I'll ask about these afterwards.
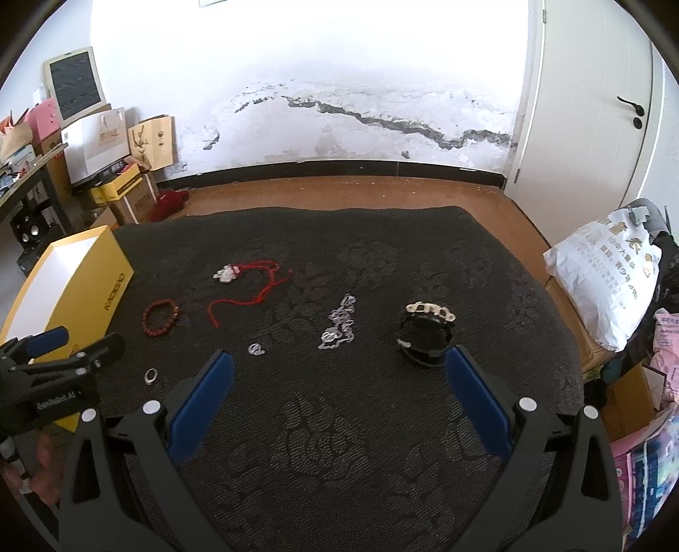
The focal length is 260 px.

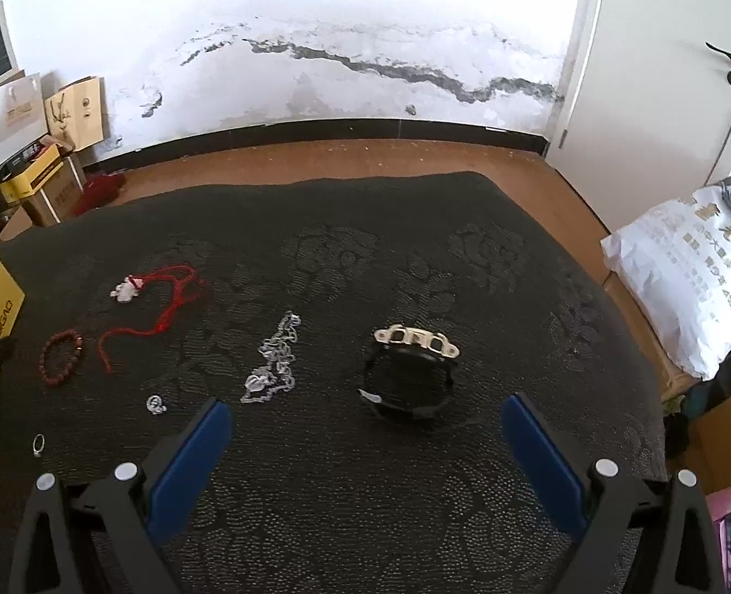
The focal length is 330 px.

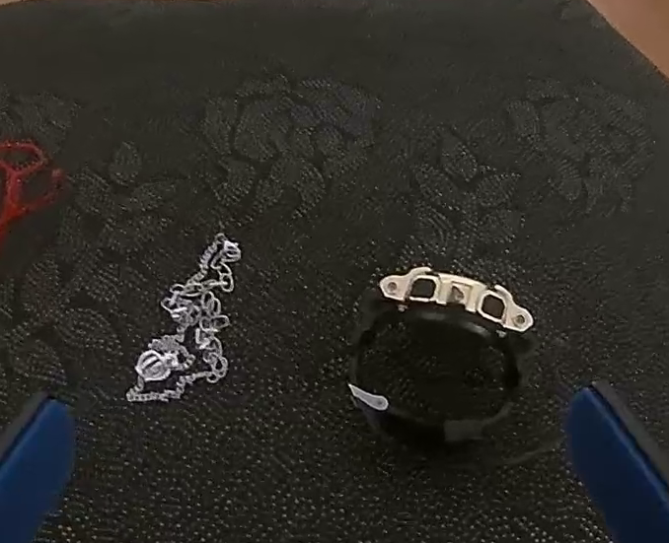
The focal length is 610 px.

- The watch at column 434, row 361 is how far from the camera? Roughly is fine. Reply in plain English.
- The watch at column 434, row 361 sits about 0.2 metres away.
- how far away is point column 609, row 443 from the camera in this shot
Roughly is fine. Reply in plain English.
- Around 0.1 metres.
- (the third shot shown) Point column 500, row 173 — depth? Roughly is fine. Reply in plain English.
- 0.3 metres from the camera.
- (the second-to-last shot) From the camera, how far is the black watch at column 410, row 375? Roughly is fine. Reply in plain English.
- Looks like 0.2 metres.
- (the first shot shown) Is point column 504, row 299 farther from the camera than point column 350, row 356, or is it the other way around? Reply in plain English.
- Point column 504, row 299 is more distant.
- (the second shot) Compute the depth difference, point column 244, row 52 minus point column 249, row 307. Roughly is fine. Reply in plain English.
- About 0.8 metres further away.
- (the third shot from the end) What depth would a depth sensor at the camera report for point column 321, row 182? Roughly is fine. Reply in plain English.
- I'd say 1.5 metres.
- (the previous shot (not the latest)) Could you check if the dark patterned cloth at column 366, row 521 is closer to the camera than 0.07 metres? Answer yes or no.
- no
